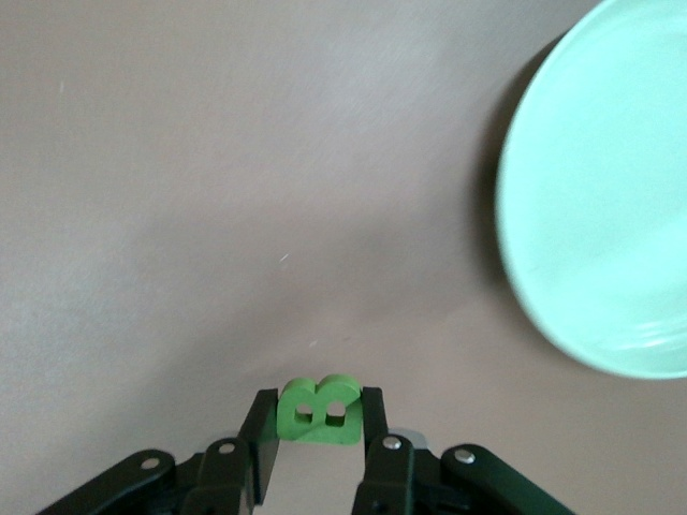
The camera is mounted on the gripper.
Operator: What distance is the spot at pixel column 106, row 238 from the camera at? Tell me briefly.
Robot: Roughly 20.7 cm from the viewpoint.
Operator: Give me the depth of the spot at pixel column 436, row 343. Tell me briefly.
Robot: It's roughly 23.2 cm from the lens.
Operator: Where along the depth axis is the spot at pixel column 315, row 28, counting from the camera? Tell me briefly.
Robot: 19.5 cm.
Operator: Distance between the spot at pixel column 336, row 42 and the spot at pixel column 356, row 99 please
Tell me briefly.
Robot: Around 2.8 cm, point to point.
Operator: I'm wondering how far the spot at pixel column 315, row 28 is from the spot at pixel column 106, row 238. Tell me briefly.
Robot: Somewhere around 14.5 cm.
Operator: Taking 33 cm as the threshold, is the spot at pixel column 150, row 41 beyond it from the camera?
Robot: no
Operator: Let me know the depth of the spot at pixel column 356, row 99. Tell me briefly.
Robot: The depth is 20.3 cm.
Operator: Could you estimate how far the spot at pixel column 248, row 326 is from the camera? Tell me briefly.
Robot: The camera is 22.2 cm from the spot at pixel column 248, row 326.
